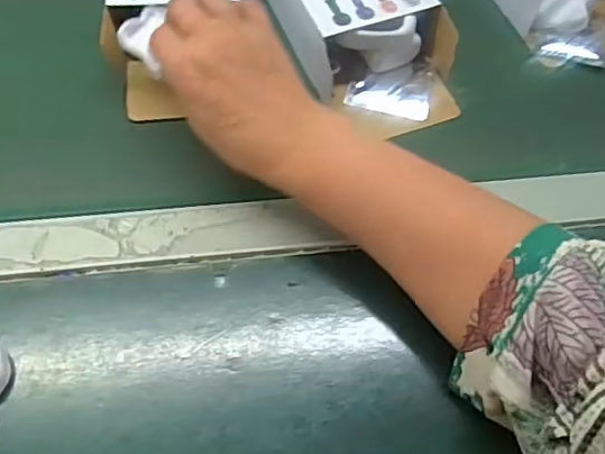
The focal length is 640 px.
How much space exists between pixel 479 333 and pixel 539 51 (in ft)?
0.888

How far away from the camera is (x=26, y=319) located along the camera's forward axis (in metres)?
0.384

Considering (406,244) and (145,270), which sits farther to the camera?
(145,270)

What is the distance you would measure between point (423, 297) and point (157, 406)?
0.528ft

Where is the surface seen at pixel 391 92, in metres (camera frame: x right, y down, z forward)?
(0.067, -0.101, 0.471)

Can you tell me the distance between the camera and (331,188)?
364 millimetres

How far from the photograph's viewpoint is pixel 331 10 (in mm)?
452

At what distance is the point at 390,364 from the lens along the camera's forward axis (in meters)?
0.375

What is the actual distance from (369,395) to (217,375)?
3.46 inches

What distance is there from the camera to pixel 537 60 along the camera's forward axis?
500 mm

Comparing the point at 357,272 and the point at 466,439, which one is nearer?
the point at 466,439

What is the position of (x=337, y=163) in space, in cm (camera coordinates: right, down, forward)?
(2.0, -3.7, 36.0)

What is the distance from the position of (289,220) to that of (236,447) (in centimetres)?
14.5

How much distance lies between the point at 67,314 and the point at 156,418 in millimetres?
85

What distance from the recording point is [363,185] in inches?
14.05

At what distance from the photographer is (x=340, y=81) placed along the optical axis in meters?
0.476

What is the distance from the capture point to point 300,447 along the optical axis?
35.2cm

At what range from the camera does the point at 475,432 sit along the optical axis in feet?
1.177

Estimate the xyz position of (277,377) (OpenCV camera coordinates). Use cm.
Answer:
(-1.4, 8.5, 37.0)

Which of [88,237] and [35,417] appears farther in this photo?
[88,237]

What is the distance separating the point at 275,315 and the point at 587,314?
17.4 centimetres
